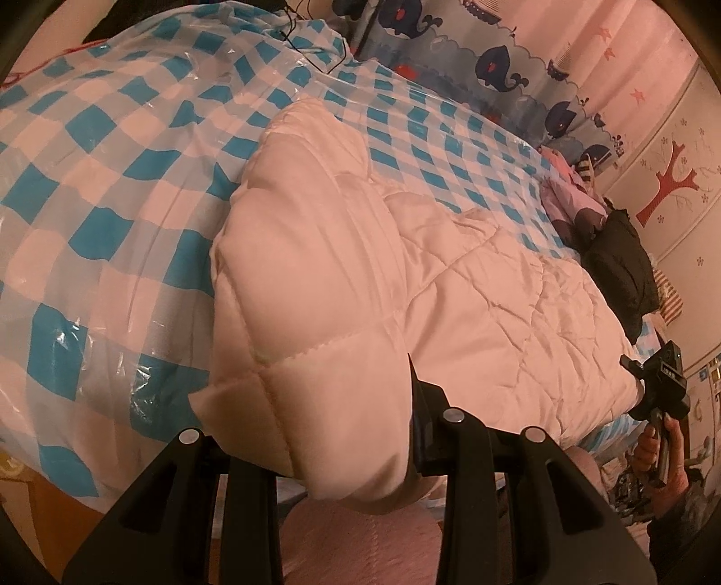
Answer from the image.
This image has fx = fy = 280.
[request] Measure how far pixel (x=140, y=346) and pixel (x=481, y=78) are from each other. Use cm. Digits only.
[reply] 132.5
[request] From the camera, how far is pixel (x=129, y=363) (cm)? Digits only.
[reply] 13.8
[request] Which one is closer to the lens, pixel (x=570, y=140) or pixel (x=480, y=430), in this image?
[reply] pixel (x=480, y=430)
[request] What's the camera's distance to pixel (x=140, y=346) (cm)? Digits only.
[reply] 14.7
